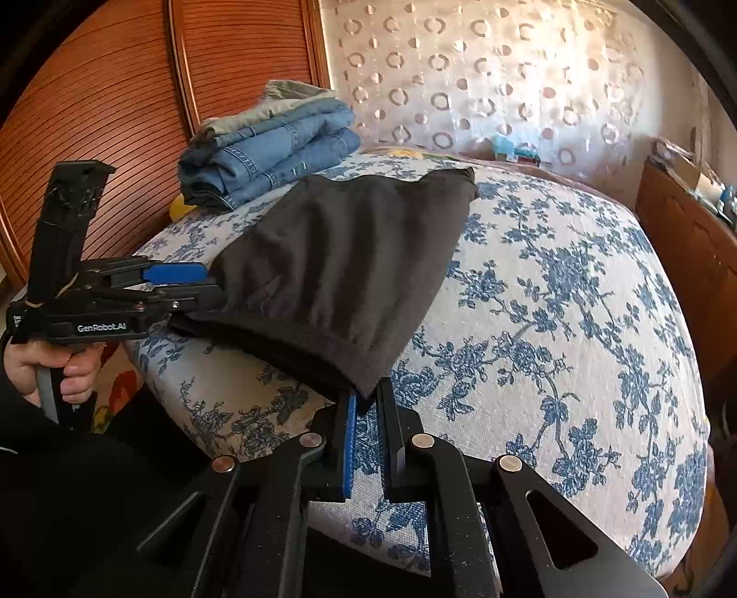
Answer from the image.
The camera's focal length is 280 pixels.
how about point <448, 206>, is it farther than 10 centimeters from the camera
Yes
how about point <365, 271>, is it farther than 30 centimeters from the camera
No
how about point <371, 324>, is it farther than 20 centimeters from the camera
No
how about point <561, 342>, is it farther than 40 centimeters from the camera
No
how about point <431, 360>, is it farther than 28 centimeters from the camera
No
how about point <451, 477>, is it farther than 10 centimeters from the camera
No
